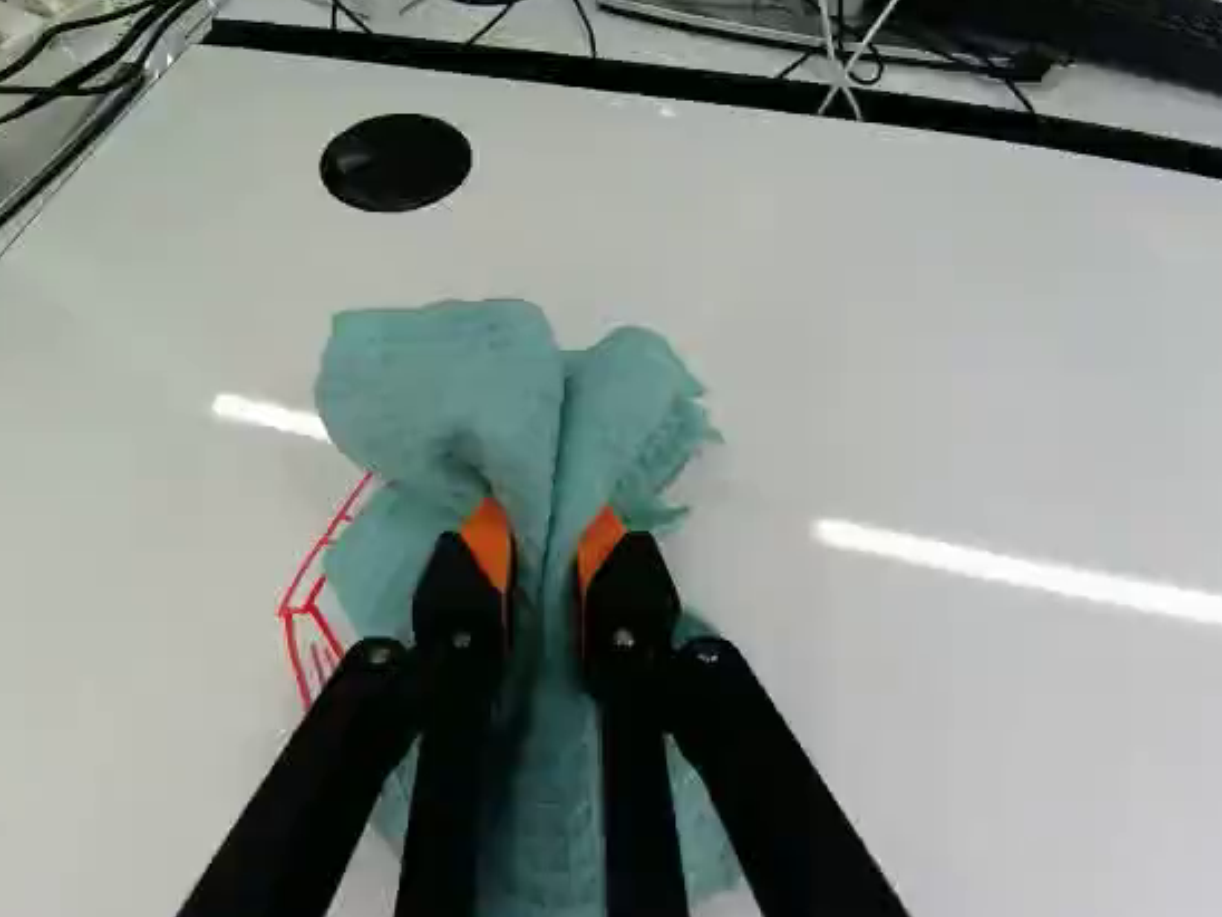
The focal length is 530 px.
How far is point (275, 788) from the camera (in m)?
0.10
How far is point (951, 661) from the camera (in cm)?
18.3
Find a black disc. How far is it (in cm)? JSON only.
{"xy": [398, 161], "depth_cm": 30.4}
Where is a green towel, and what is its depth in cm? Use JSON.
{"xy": [458, 398], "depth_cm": 15.3}
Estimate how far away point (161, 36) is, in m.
0.42
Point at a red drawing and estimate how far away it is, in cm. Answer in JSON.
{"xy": [313, 648], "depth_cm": 17.7}
